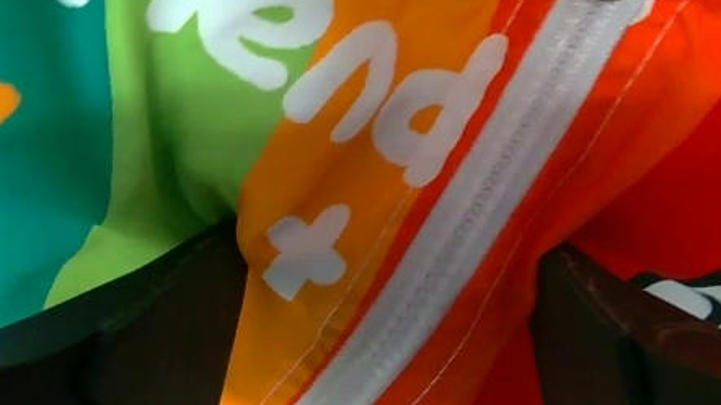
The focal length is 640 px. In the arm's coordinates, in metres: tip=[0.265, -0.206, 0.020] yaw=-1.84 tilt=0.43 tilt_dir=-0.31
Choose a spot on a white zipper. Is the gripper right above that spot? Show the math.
White zipper: pixel (578, 36)
Spot straight below the gripper: (382, 238)
Error right in the picture ≈ 0.037 m
Error up in the picture ≈ 0.050 m
Picture right, in the arm's axes = (cos(yaw), sin(yaw)) = (cos(-1.84), sin(-1.84)) = (-0.266, -0.964)
Picture up, in the arm's axes = (-sin(yaw), cos(yaw)) = (0.964, -0.266)
Move = error right × picture right + error up × picture up = 0.037 × (-0.266, -0.964) + 0.050 × (0.964, -0.266) = (0.038, -0.049) m
Goal = tip + move = (0.265, -0.206) + (0.038, -0.049) = (0.303, -0.255) m
Length of the move = √(0.038² + (-0.049)²) = 0.062 m
Lined up (within 0.02 m)? 0.062 ≥ 0.02, so no
